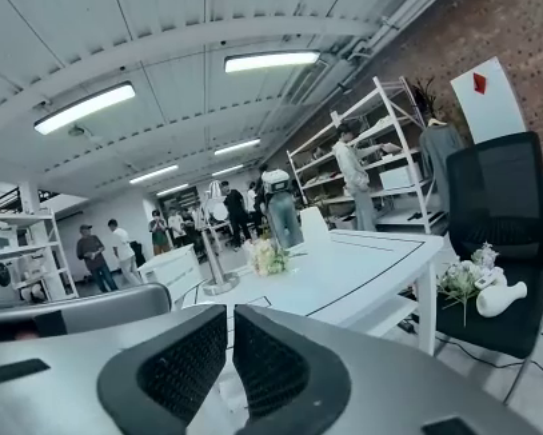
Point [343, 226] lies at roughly 344.2 cm from the camera.
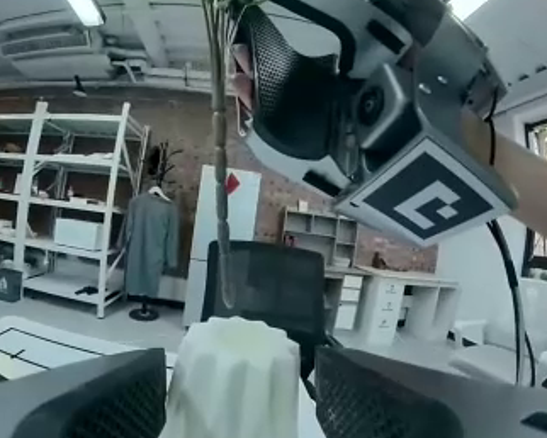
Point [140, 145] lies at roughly 249.6 cm from the camera.
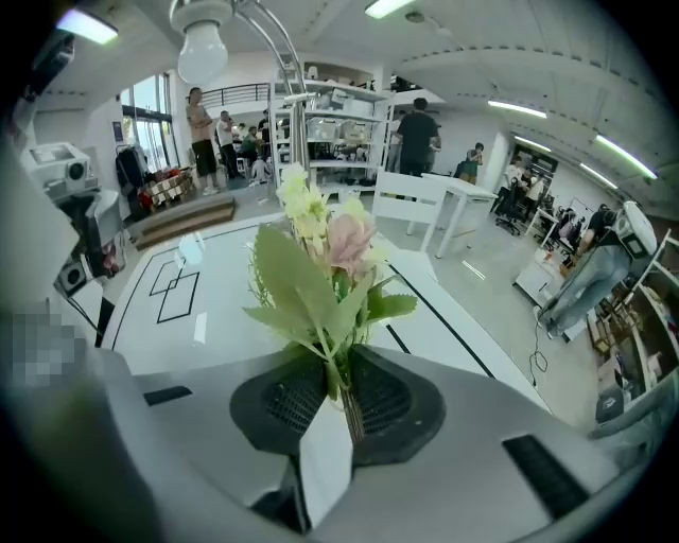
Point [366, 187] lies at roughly 294.4 cm from the camera.
